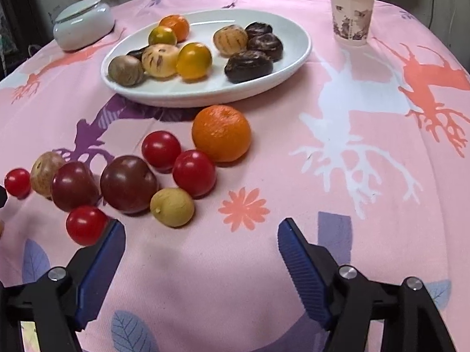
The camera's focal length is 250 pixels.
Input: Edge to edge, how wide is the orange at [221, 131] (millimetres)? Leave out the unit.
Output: 43
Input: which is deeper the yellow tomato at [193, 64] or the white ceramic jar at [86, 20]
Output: white ceramic jar
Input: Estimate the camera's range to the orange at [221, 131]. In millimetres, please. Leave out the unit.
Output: 174
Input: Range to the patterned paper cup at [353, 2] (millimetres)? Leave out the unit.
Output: 232
